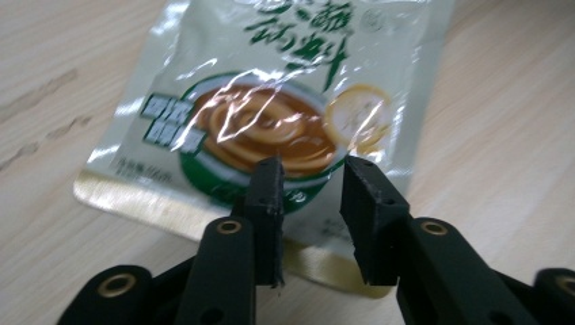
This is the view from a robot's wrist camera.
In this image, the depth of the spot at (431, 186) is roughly 12.6 cm.
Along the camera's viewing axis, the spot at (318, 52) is 13.0 cm out.
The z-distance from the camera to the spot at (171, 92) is 12.5 cm.
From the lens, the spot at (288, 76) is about 12.4 cm away.
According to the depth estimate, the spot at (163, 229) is 11.5 cm from the camera.
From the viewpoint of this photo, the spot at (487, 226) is 12.1 cm away.
